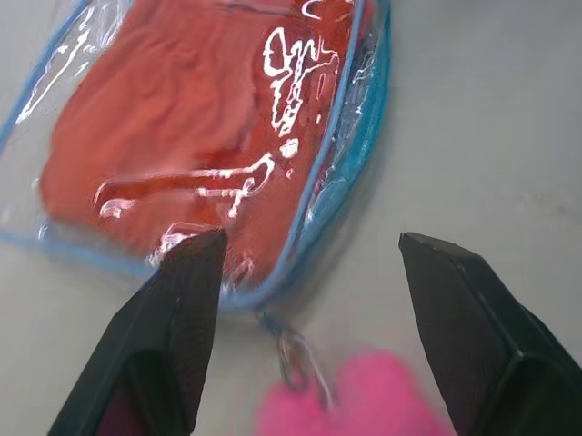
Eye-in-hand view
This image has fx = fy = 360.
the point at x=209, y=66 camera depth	22 centimeters.
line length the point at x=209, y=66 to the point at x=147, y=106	5 centimeters.
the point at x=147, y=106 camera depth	22 centimeters.
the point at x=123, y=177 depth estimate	21 centimeters.
